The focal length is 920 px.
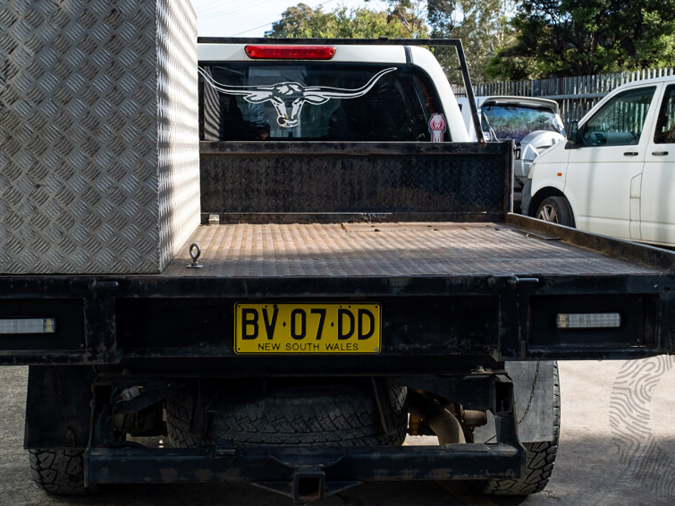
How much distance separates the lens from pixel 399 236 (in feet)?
14.3

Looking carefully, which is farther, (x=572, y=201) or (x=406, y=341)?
(x=572, y=201)

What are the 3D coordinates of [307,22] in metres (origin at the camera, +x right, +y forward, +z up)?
(-2.59, 77.48, 19.55)

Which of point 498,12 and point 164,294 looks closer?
point 164,294

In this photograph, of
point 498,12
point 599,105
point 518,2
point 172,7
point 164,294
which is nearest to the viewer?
point 164,294

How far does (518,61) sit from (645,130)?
66.5 ft

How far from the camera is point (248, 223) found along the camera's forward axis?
5.11 metres

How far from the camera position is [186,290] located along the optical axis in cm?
285

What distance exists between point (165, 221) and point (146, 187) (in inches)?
10.3

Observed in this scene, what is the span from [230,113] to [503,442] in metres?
3.11

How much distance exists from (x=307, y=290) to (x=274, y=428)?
2.05 ft

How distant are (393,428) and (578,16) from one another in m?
24.5

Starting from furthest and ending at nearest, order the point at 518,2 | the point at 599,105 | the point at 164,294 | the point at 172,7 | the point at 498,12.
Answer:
the point at 498,12 > the point at 518,2 > the point at 599,105 > the point at 172,7 > the point at 164,294

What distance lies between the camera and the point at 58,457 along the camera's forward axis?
3777mm

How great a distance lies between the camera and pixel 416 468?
10.3 feet

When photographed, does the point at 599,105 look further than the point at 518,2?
No

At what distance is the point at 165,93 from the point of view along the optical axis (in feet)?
10.5

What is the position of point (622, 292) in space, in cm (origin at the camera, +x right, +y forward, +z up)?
(91, 298, -13)

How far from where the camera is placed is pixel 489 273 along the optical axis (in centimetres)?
303

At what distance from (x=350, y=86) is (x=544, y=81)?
58.1 ft

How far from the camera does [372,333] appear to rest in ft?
9.77

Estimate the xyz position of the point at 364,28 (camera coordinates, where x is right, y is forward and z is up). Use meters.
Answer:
(1.91, 65.44, 16.09)

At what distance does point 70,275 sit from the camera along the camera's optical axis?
2912mm
